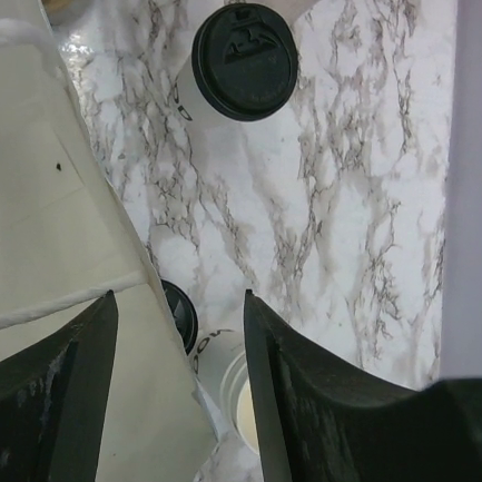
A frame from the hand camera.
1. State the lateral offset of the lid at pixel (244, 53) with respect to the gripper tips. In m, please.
It comes to 0.045 metres right.
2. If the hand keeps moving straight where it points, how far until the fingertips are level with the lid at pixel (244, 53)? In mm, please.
Estimated 251 millimetres.
